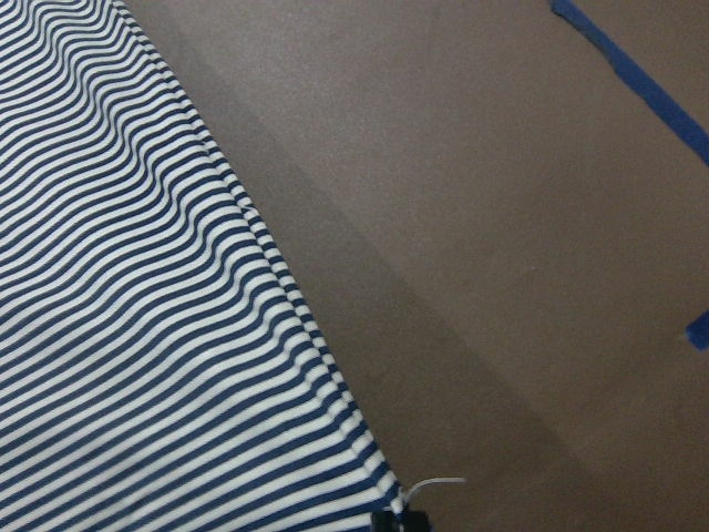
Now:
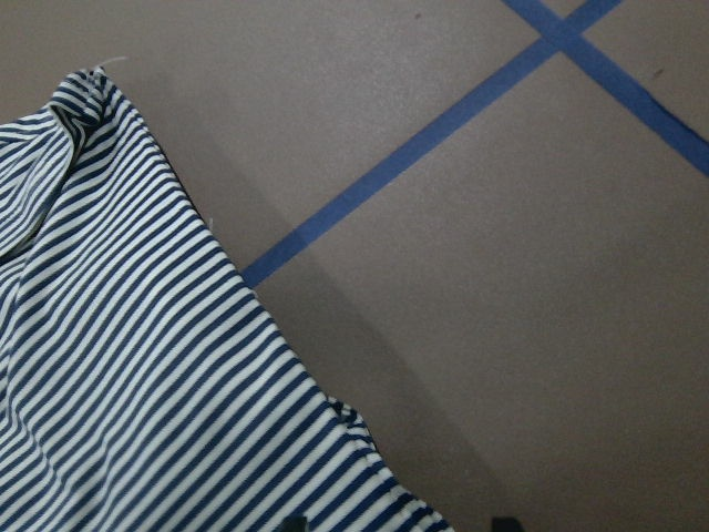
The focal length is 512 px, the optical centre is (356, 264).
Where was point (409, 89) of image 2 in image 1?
out of view
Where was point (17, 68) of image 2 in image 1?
out of view
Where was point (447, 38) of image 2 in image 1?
out of view
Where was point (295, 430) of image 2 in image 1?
out of view
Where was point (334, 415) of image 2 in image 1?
out of view
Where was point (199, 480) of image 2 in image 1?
out of view
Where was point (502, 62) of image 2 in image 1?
out of view
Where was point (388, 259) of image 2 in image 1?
out of view
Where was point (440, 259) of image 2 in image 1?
out of view
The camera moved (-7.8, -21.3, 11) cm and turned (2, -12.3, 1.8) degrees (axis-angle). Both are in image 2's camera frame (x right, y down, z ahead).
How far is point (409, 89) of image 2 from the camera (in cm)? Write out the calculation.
Match in image 1: out of view, so can't triangulate
Estimated depth ≈ 22.1 cm
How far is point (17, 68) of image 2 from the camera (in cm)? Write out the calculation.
Match in image 1: out of view, so can't triangulate
Estimated depth ≈ 30.6 cm
